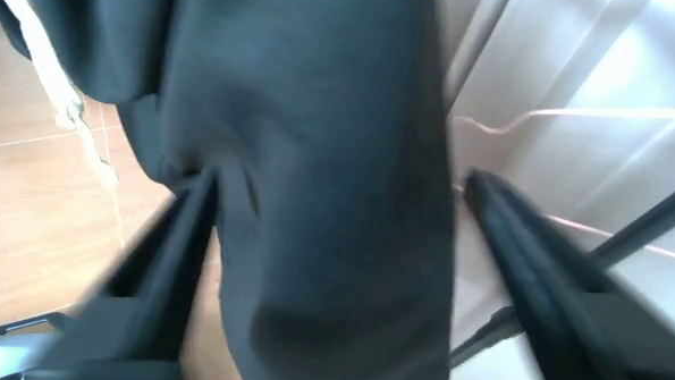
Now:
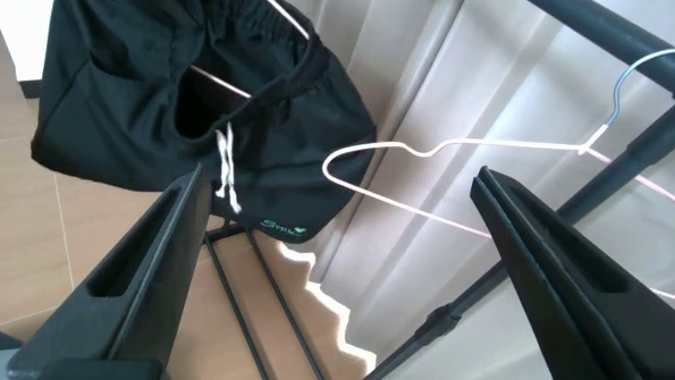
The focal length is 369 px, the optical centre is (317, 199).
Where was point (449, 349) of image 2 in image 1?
[509, 349]
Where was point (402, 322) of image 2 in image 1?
[455, 317]
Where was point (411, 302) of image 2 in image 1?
[465, 296]
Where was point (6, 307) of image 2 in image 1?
[69, 291]
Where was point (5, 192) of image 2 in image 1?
[66, 183]
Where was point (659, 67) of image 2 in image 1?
out of view
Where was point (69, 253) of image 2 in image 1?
[124, 241]
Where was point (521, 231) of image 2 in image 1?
on the gripper
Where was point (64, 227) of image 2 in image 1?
[118, 216]
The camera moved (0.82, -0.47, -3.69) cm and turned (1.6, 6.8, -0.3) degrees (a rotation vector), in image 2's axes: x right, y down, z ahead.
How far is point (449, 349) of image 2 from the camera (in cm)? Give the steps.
Match in image 1: (509, 349)
Lens distortion: small
Without the rotation = (509, 349) rotated by (-1.6, -6.8, 0.3) degrees = (457, 354)
Parallax in x = 457 - 449 = 8 px, too small to triangulate
Estimated depth ≈ 90.8 cm
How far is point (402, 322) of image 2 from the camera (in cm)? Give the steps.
Match in image 1: (455, 317)
Lens distortion: small
Without the rotation = (455, 317) rotated by (-1.6, -6.8, 0.3) degrees = (407, 325)
Parallax in x = 407 - 402 = 5 px, too small to triangulate
Estimated depth ≈ 109.8 cm
